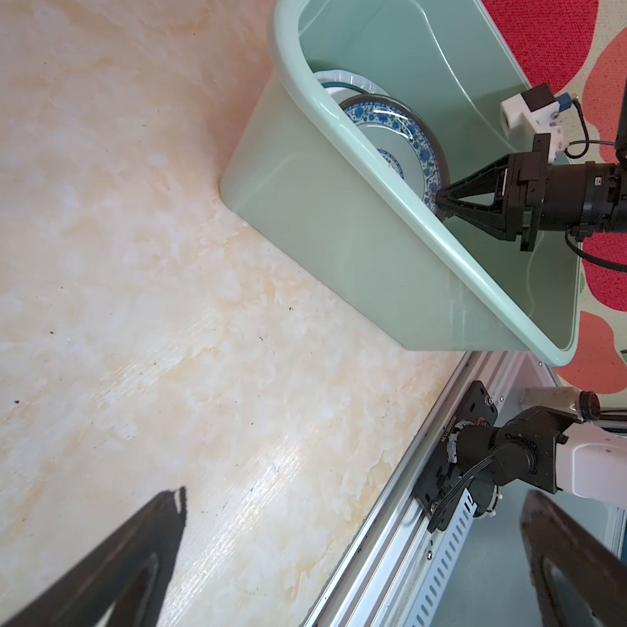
In this picture, the mint-green plastic bin at (450,288) is left of the gripper or right?
right
How far away along the pointing direction is the mint-green plastic bin at (450,288) from the gripper fingertips (m)? Leave out the unit.
0.20
